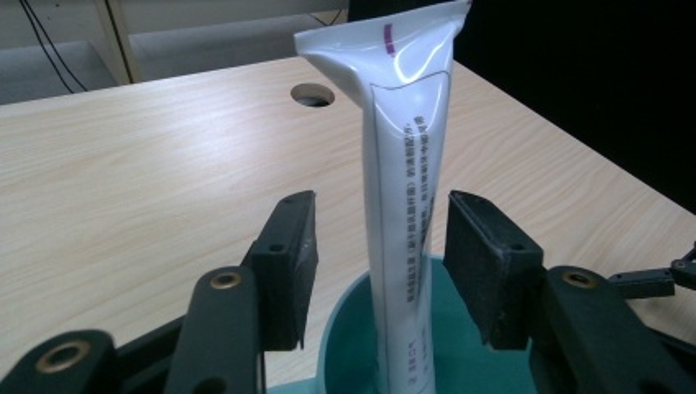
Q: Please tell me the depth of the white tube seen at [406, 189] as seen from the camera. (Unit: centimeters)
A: 7.8 cm
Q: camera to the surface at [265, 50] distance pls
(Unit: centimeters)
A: 170.2 cm
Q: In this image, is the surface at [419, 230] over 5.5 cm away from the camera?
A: Yes
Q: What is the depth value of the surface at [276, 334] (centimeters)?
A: 7.1 cm
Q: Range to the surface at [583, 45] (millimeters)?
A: 554 mm
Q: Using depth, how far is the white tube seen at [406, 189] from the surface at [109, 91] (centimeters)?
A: 37.4 cm
